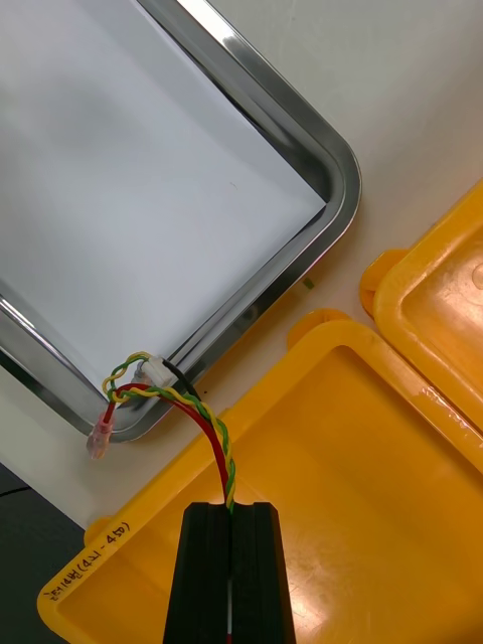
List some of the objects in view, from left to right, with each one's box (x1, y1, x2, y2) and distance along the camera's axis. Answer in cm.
- metal tray: [0, 0, 360, 441]; 23.4 cm
- white paper sheet: [0, 0, 323, 384]; 26.8 cm
- yellow plastic tray: [38, 321, 483, 644]; 30.7 cm
- yellow plastic tray: [360, 182, 483, 430]; 27.1 cm

